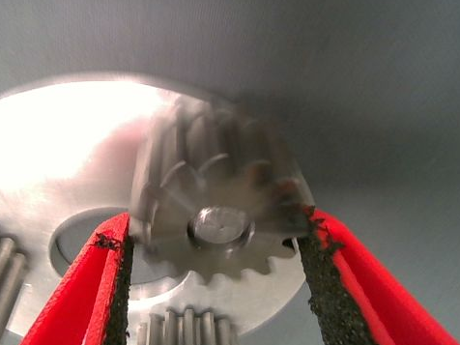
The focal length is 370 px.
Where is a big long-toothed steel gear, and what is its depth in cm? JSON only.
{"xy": [220, 189], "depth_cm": 7.8}
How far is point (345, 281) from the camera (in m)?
0.07
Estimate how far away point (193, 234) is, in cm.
8.5
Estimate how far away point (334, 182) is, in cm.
12.3
